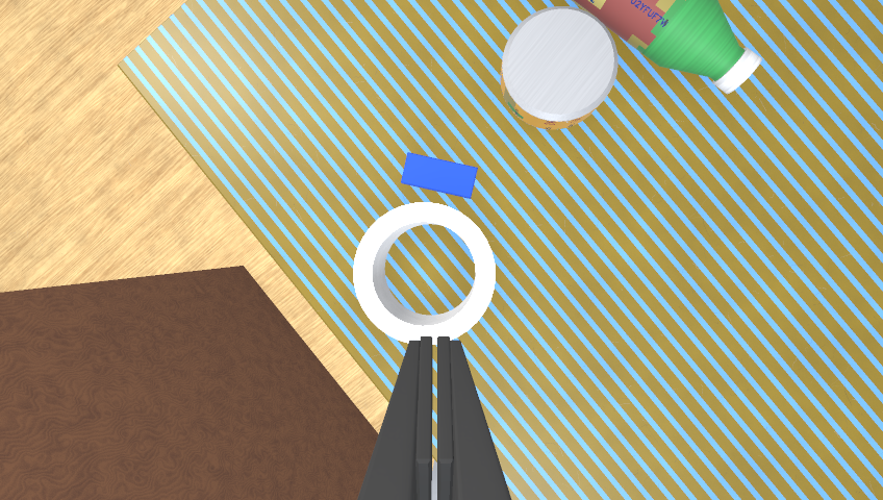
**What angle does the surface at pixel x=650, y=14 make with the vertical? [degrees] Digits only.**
52

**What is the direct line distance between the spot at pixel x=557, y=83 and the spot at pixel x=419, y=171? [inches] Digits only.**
4.9

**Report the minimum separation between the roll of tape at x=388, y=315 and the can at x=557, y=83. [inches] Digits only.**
3.5

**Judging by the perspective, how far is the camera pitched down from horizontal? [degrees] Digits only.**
86

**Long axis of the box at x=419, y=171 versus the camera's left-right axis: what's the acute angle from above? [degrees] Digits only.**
13

